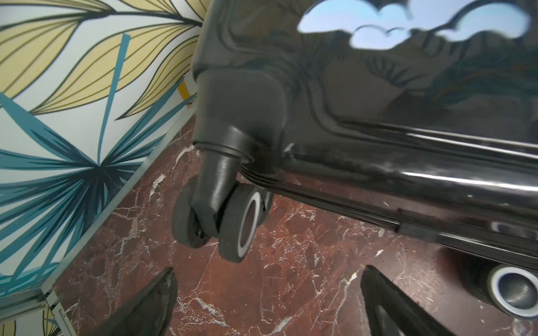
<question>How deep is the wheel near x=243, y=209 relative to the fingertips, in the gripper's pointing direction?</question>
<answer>2.3 cm.</answer>
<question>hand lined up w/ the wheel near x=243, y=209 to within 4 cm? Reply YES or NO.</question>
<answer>YES.</answer>
